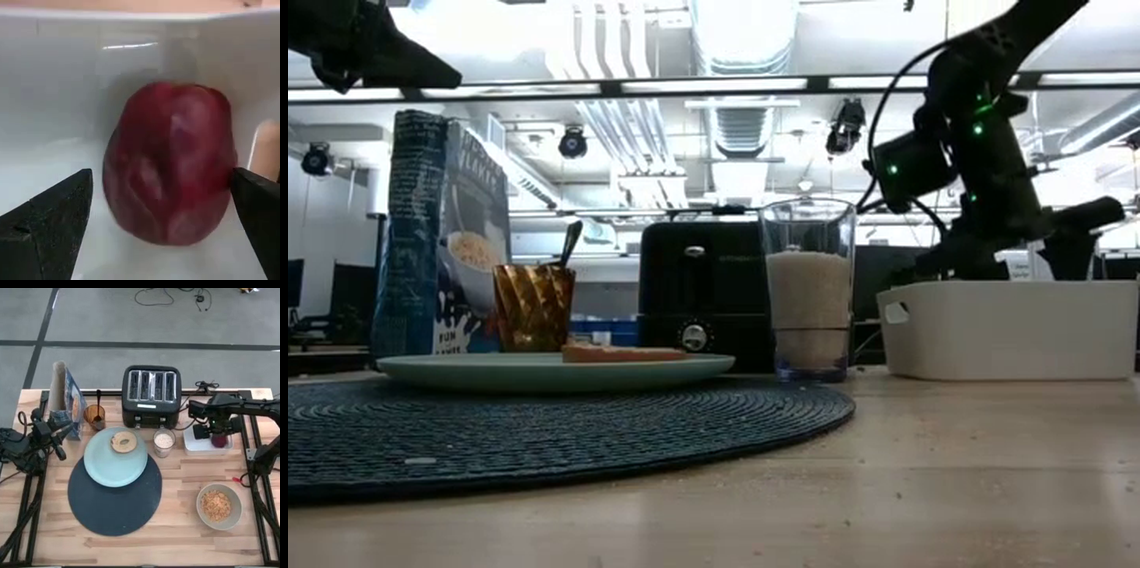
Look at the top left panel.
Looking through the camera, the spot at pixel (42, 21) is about 12.0 centimeters away.
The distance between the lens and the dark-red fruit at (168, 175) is 10.6 centimeters.
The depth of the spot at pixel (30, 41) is 12.3 centimeters.
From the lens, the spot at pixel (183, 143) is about 10.4 centimeters away.
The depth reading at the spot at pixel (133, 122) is 11.6 centimeters.
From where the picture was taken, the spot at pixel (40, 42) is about 12.5 centimeters away.
